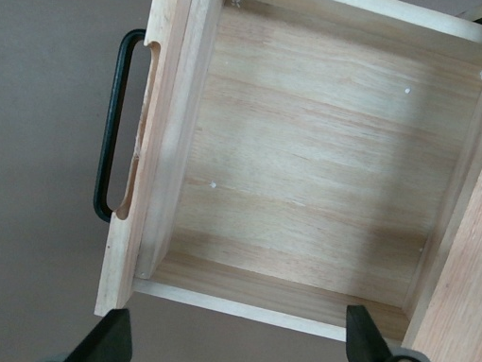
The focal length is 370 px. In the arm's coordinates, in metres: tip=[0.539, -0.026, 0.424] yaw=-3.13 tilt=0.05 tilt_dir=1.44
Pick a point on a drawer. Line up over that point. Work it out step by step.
Drawer: pixel (318, 163)
Spot straight below the gripper: (251, 183)
Offset right in the image ≈ 0.067 m
Offset up in the image ≈ 0.020 m
Image right, in the arm's axes = (cos(yaw), sin(yaw)) = (cos(-3.13), sin(-3.13)) = (-1.000, -0.012)
Image up, in the arm's axes = (-sin(yaw), cos(yaw)) = (0.012, -1.000)
Move = offset right * image right + offset up * image up = 0.067 * (-1.000, -0.012) + 0.020 * (0.012, -1.000) = (-0.067, -0.021) m
Goal = tip + move = (0.539, -0.026) + (-0.067, -0.021) = (0.472, -0.047) m
Length of the move = sqrt((-0.067)^2 + (-0.021)^2) = 0.070 m
Lined up before the move (within 0.02 m)? 0.070 >= 0.02, so no
